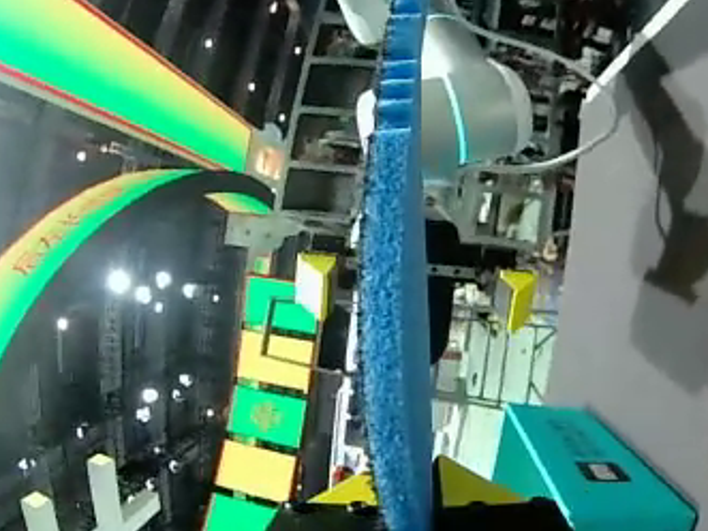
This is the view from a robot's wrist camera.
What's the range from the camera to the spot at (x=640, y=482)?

roughly 0.365 m

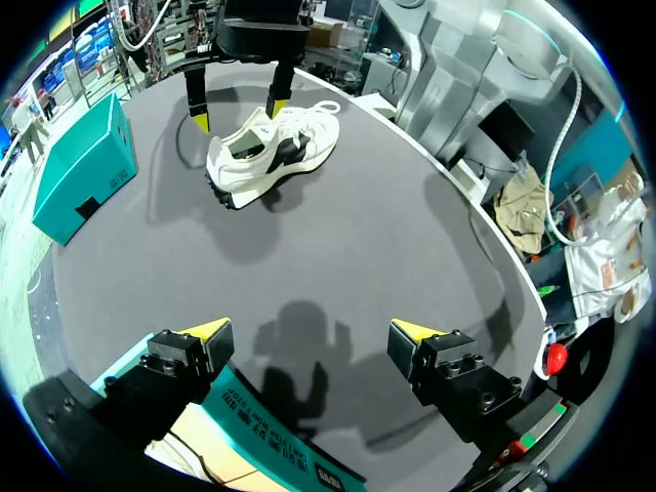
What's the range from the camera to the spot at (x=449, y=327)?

roughly 0.323 m

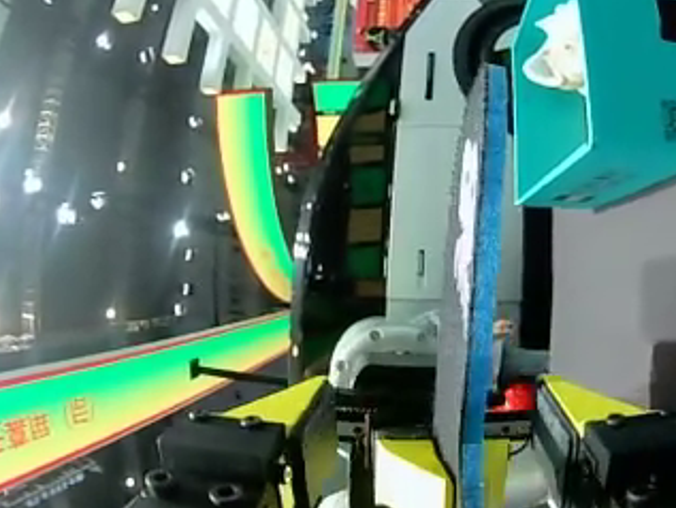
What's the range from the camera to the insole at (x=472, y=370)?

roughly 0.104 m

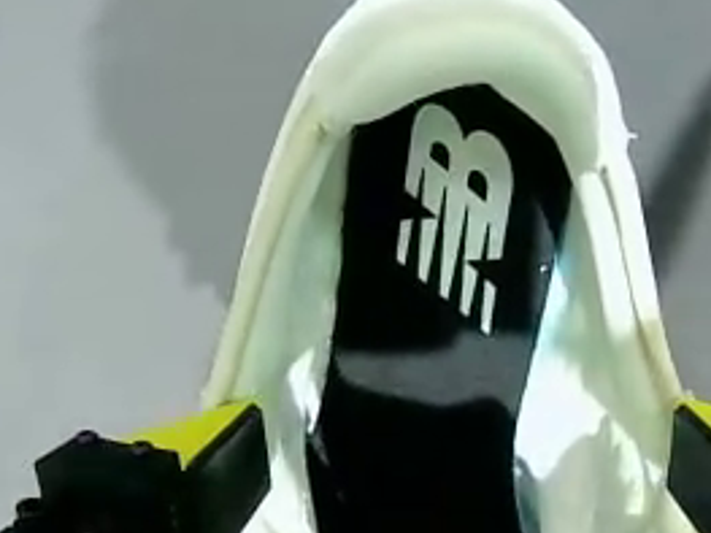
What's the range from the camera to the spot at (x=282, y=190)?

roughly 0.119 m

